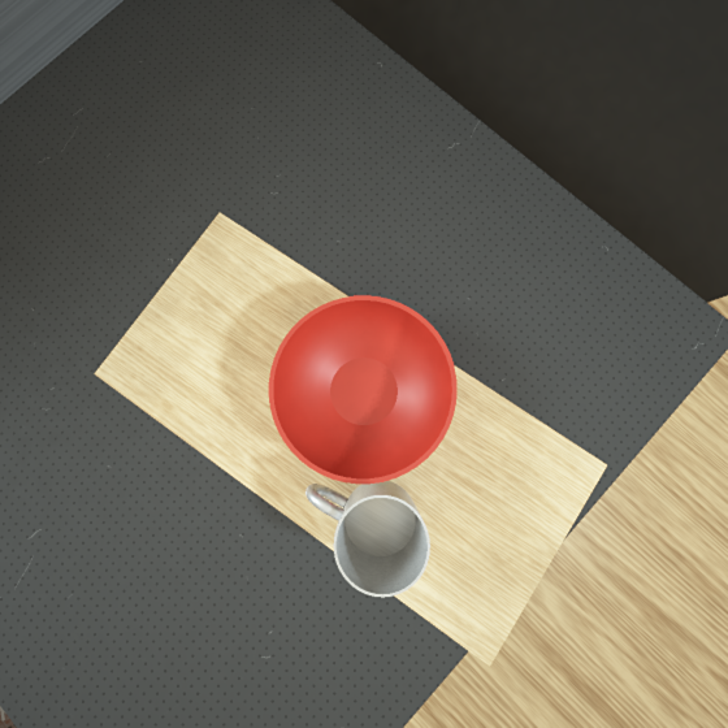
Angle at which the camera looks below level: 82°
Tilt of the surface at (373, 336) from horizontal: 39°
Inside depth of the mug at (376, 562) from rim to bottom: 7.5 cm
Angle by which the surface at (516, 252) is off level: 0°
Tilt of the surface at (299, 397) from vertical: 45°
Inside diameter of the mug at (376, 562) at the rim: 7.1 cm
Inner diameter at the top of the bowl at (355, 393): 15.8 cm
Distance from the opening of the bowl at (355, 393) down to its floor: 5.7 cm
